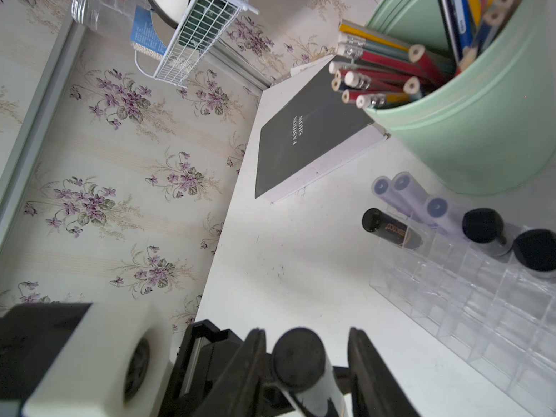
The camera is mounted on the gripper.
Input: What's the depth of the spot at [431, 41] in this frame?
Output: 0.179m
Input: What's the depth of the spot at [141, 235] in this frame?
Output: 0.603m
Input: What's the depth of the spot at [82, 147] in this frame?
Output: 0.530m
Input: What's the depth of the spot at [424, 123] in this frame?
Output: 0.134m
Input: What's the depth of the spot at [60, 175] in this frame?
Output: 0.518m
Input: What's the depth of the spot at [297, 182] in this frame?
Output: 0.418m
